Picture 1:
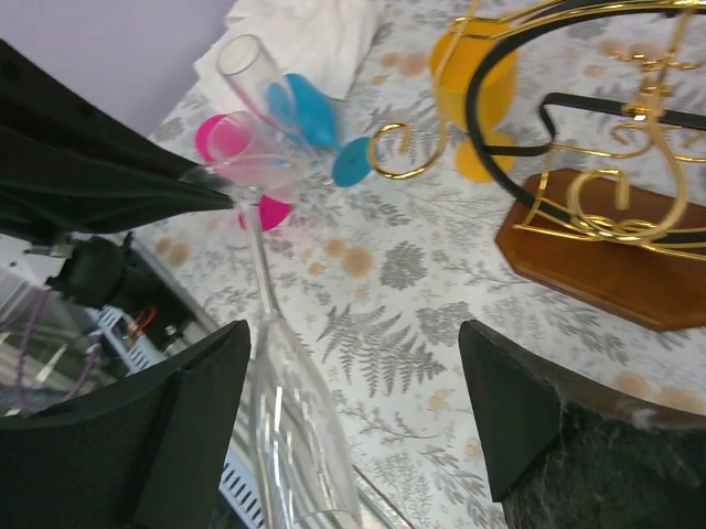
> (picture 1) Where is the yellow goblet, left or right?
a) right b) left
a
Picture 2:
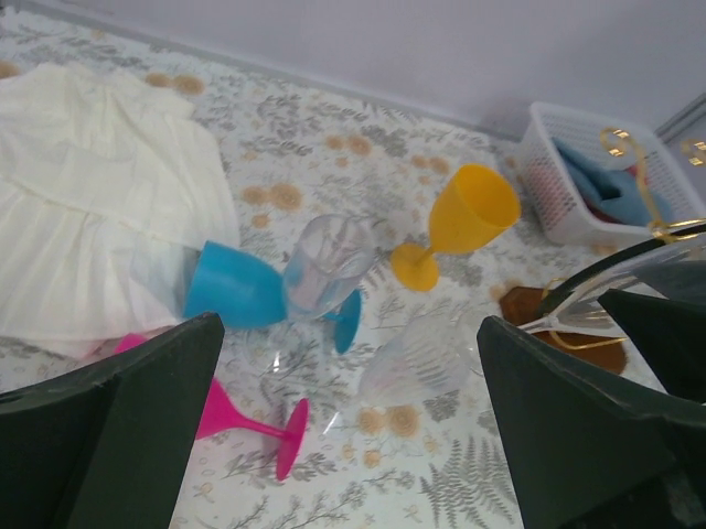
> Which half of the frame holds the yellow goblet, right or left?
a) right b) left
a
